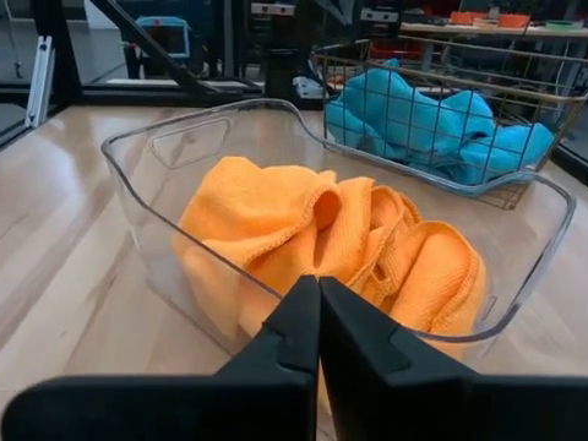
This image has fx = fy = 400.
**Tell me the distance between the orange towels at (317, 233) and pixel (457, 373). Give it in inches. Digits only.**
6.5

**which one closer to camera, pixel (178, 268) or pixel (398, 232)?**
pixel (398, 232)

**Please tell me the depth of the orange towels at (317, 233) as seen from the camera. Give it in inches. Digits only.**
8.8

**Which is further off, pixel (457, 373) or pixel (234, 248)?**
pixel (234, 248)

**Is it the case that pixel (399, 364) is closer to the camera than pixel (513, 28)? Answer yes or no.**
Yes.

**How far back from the lens is pixel (494, 42) in inches? Digits only.**
112.6

